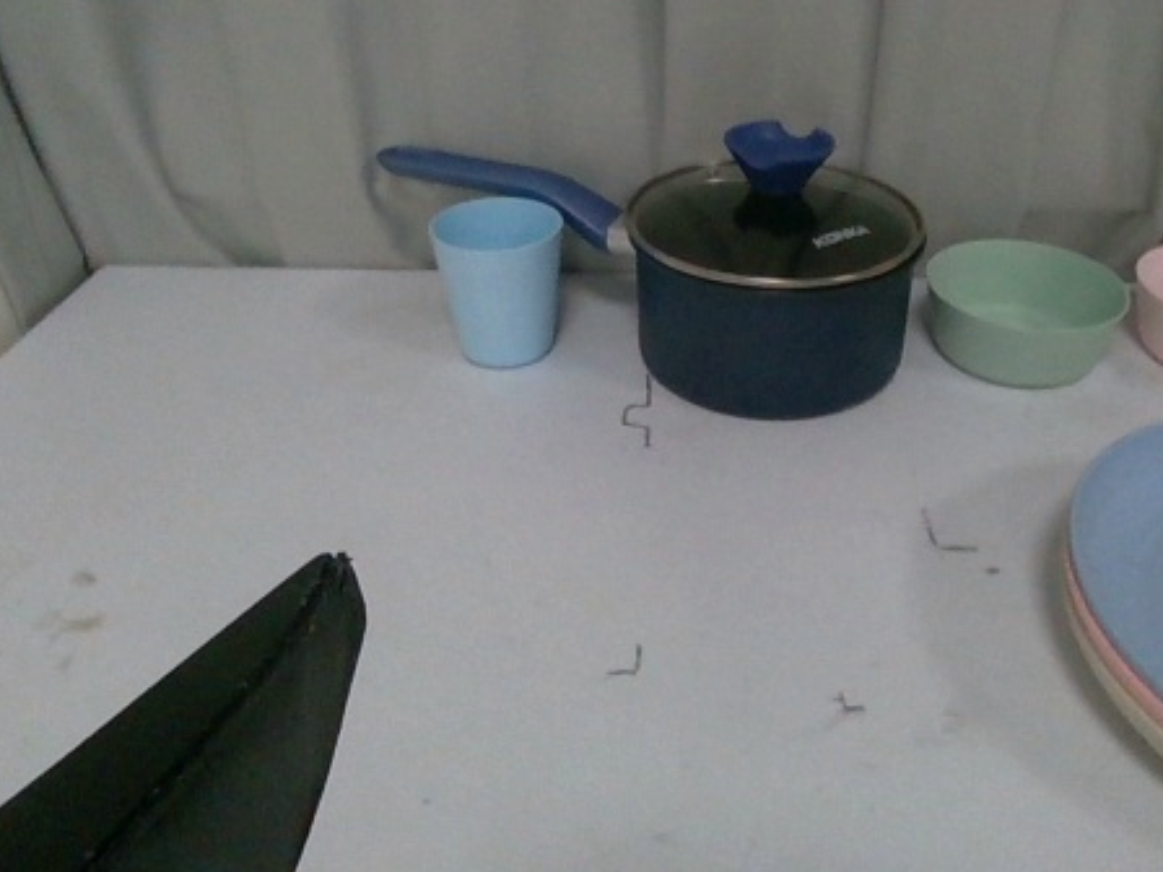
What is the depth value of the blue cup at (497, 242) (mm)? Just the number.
631
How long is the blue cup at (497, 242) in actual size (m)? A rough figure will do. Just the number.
0.10
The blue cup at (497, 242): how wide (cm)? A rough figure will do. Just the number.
6
